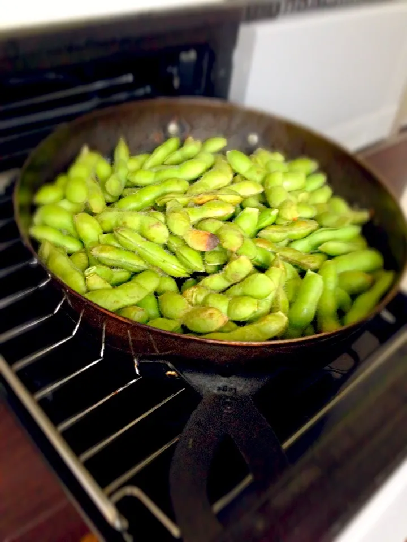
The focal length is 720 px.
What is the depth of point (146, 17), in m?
0.527
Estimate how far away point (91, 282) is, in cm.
45.6
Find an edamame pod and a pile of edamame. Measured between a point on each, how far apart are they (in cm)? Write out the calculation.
Edamame pod: pixel (254, 330), depth ≈ 44.5 cm
Pile of edamame: pixel (211, 241), depth ≈ 47.3 cm
Difference across the image ≈ 6.2 cm
Depth difference = 47.3 - 44.5 = 2.8 cm
Total distance = sqrt(difference across the image^2 + depth difference^2) = sqrt(6.2^2 + 2.8^2) = 6.8 cm
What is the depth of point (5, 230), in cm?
55.5
